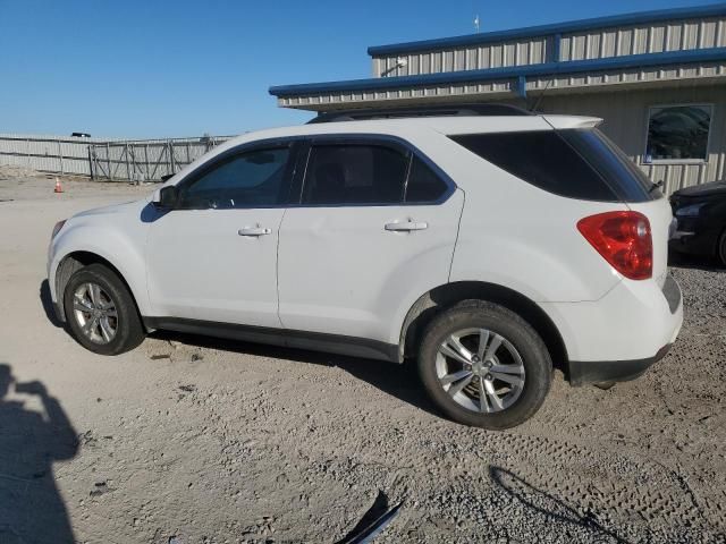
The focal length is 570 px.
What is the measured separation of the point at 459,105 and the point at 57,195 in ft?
71.5

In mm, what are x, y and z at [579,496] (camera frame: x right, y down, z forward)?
(1049, 1093, 2770)

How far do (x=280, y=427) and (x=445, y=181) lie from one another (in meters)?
1.80

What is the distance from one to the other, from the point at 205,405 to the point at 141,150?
2894cm

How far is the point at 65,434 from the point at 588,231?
10.7 ft

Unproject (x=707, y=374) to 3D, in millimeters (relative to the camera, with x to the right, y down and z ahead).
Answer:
(2467, 736, 4090)

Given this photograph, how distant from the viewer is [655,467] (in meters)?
3.00

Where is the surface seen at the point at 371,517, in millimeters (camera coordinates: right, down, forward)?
(40, 1145, 2660)

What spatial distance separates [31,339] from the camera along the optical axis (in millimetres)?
5141

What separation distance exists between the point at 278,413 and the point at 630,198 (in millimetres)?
2455

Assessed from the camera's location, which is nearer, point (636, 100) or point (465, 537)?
point (465, 537)

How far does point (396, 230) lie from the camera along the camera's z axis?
11.2 feet

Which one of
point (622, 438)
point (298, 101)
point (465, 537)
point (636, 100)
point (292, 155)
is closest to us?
point (465, 537)

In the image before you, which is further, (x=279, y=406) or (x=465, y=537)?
(x=279, y=406)

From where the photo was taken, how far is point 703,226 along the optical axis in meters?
7.41

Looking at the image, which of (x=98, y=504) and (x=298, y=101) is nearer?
(x=98, y=504)

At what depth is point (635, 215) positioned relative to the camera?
2.98 meters

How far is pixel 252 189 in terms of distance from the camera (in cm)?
416

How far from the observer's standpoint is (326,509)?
2.72 metres

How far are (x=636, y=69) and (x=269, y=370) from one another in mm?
9376

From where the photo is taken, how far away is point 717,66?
9812mm

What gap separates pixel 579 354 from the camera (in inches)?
123

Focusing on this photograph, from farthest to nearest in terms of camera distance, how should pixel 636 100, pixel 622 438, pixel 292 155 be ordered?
pixel 636 100 > pixel 292 155 > pixel 622 438
